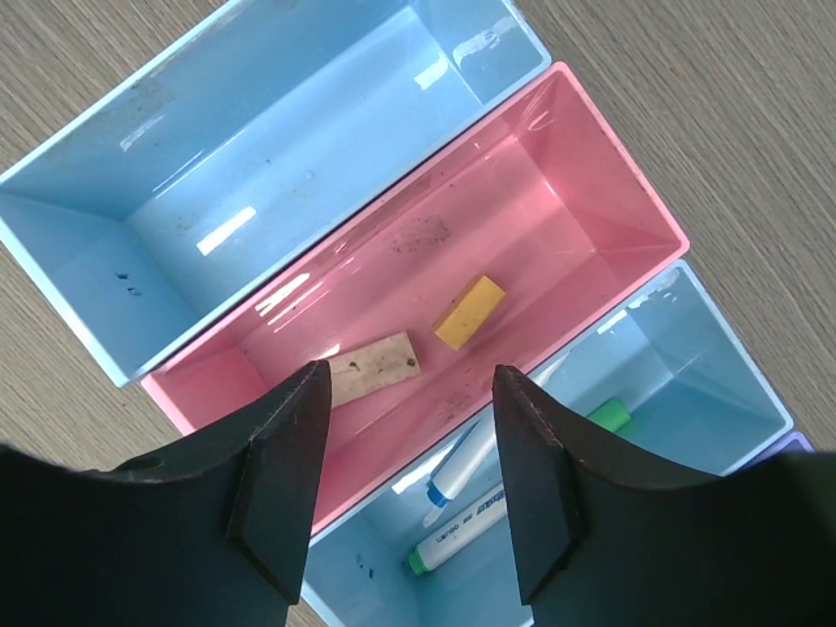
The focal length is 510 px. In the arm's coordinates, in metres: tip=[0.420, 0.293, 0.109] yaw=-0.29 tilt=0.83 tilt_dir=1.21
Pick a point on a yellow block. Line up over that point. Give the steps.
Yellow block: at (468, 312)
Where the gripper would land: (401, 346)
Offset right in the image ≈ 0.027 m
Offset up in the image ≈ 0.015 m
Image right, in the arm's axes = (cos(yaw), sin(yaw)) = (cos(-0.29), sin(-0.29)) = (0.958, -0.286)
Image up, in the arm's axes = (-sin(yaw), cos(yaw)) = (0.286, 0.958)
Move = offset right × image right + offset up × image up = 0.027 × (0.958, -0.286) + 0.015 × (0.286, 0.958) = (0.030, 0.007) m
New position = tip + move = (0.420, 0.293) + (0.030, 0.007) = (0.450, 0.300) m
Length of the move = √(0.030² + 0.007²) = 0.031 m
Lined up before the move (within 0.02 m)? 0.031 ≥ 0.02, so no
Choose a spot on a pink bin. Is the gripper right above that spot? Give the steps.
Pink bin: at (538, 203)
Where the gripper would land: (401, 346)
Offset right in the image ≈ 0.061 m
Offset up in the image ≈ 0.064 m
Image right, in the arm's axes = (cos(yaw), sin(yaw)) = (cos(-0.29), sin(-0.29)) = (0.958, -0.286)
Image up, in the arm's axes = (-sin(yaw), cos(yaw)) = (0.286, 0.958)
Move = offset right × image right + offset up × image up = 0.061 × (0.958, -0.286) + 0.064 × (0.286, 0.958) = (0.077, 0.044) m
New position = tip + move = (0.420, 0.293) + (0.077, 0.044) = (0.497, 0.337) m
Length of the move = √(0.077² + 0.044²) = 0.089 m
Lined up (within 0.02 m)? 0.089 ≥ 0.02, so no
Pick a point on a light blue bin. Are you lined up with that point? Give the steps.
Light blue bin: at (289, 110)
Where the gripper would land: (401, 346)
Offset right in the image ≈ -0.049 m
Offset up in the image ≈ 0.102 m
Image right, in the arm's axes = (cos(yaw), sin(yaw)) = (cos(-0.29), sin(-0.29)) = (0.958, -0.286)
Image up, in the arm's axes = (-sin(yaw), cos(yaw)) = (0.286, 0.958)
Move = offset right × image right + offset up × image up = -0.049 × (0.958, -0.286) + 0.102 × (0.286, 0.958) = (-0.018, 0.112) m
New position = tip + move = (0.420, 0.293) + (-0.018, 0.112) = (0.402, 0.405) m
Length of the move = √((-0.018)² + 0.112²) = 0.113 m
Lined up (within 0.02 m)? 0.113 ≥ 0.02, so no
